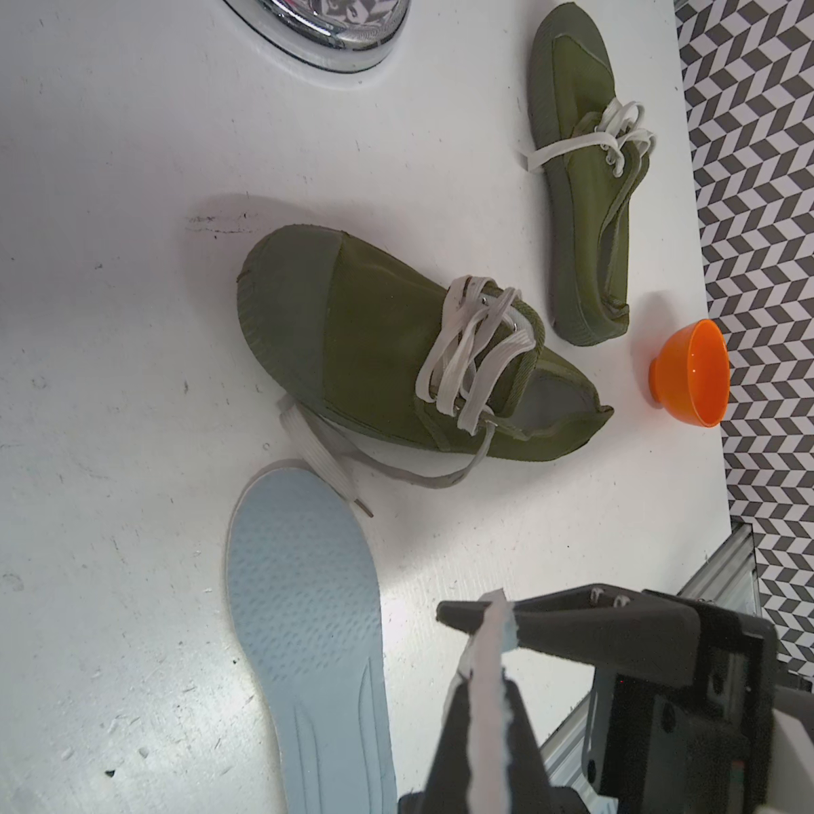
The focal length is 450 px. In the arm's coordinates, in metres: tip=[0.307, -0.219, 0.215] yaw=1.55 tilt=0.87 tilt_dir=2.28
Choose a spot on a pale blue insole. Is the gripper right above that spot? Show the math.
Pale blue insole: at (489, 676)
Spot straight below the gripper: (212, 552)
Error right in the image ~ 0.000 m
Error up in the image ~ 0.005 m, ignoring height (the point only appears below the landing spot because of the viewpoint)
Image right, in the arm's axes = (cos(yaw), sin(yaw)) = (cos(1.55), sin(1.55)) = (0.021, 1.000)
Image up, in the arm's axes = (-sin(yaw), cos(yaw)) = (-1.000, 0.021)
Move = error right * image right + error up * image up = 0.000 * (0.021, 1.000) + 0.005 * (-1.000, 0.021) = (-0.005, 0.000) m
Goal = tip + move = (0.307, -0.219) + (-0.005, 0.000) = (0.302, -0.219) m
Length of the move = sqrt((-0.005)**2 + 0.000**2) = 0.005 m
Lined up (within 0.02 m)? 0.005 < 0.02, so yes
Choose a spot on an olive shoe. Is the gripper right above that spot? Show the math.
Olive shoe: at (391, 354)
Spot straight below the gripper: (212, 552)
Error right in the image ~ 0.065 m
Error up in the image ~ 0.095 m
Image right, in the arm's axes = (cos(yaw), sin(yaw)) = (cos(1.55), sin(1.55)) = (0.021, 1.000)
Image up, in the arm's axes = (-sin(yaw), cos(yaw)) = (-1.000, 0.021)
Move = error right * image right + error up * image up = 0.065 * (0.021, 1.000) + 0.095 * (-1.000, 0.021) = (-0.094, 0.067) m
Goal = tip + move = (0.307, -0.219) + (-0.094, 0.067) = (0.213, -0.152) m
Length of the move = sqrt((-0.094)**2 + 0.067**2) = 0.115 m
Lined up (within 0.02 m)? 0.115 >= 0.02, so no
